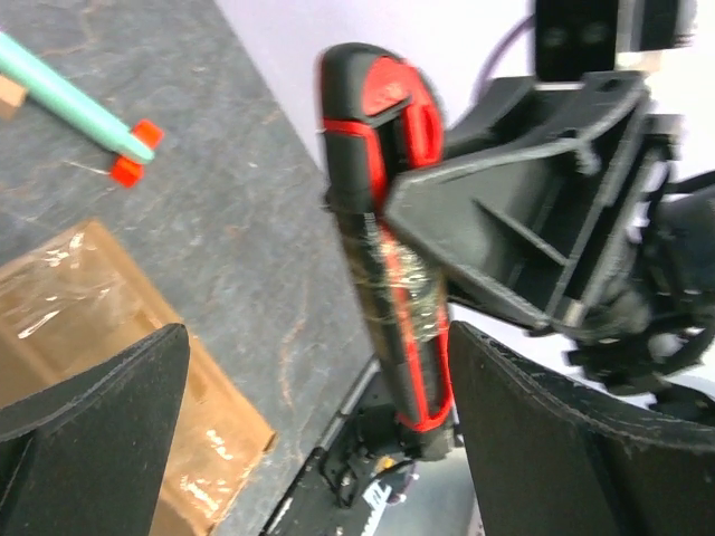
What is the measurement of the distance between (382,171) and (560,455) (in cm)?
8.4

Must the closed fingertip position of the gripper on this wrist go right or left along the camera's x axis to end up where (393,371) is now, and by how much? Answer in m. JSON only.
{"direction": "right", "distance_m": 0.026}

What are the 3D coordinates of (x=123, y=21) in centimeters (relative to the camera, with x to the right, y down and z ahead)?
(-28.8, -30.3, 57.1)

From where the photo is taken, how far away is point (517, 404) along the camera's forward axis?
0.315ft

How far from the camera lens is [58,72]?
0.475 m

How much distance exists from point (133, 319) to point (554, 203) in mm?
205

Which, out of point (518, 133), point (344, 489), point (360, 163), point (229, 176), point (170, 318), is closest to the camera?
point (360, 163)

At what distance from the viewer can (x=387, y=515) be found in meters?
0.626

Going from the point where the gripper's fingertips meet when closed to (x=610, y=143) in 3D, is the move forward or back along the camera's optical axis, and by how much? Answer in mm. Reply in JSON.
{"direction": "forward", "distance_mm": 33}

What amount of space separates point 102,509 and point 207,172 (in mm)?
552

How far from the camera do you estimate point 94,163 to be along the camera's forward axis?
0.472 meters

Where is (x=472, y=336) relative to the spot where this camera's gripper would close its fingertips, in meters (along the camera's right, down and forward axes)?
(0.042, -0.001, -0.022)

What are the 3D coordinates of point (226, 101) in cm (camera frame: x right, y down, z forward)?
(-18.7, -23.6, 67.1)

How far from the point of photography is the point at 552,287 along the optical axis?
0.566 ft

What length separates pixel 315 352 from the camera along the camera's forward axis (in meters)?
0.634

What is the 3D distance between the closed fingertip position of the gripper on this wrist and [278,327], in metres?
0.460

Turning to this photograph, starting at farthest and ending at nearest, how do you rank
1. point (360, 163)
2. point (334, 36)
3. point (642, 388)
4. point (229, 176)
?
point (334, 36) → point (229, 176) → point (642, 388) → point (360, 163)

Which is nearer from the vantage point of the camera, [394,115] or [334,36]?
[394,115]

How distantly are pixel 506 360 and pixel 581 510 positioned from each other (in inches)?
1.48

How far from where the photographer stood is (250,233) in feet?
2.024

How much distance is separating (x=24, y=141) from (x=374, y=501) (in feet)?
1.857

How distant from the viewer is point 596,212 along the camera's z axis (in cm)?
17.7

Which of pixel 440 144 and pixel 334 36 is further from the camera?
pixel 334 36

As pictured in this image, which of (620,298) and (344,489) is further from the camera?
(344,489)

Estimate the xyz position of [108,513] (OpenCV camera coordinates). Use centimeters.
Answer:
(-4.8, 4.7, 8.9)

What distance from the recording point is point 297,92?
78.4 centimetres

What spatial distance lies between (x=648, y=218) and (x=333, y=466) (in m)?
0.454
